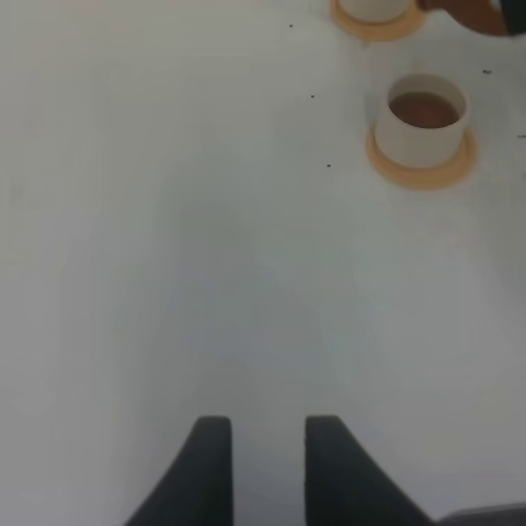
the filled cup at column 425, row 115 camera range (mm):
451
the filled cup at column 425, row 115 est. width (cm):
5.5
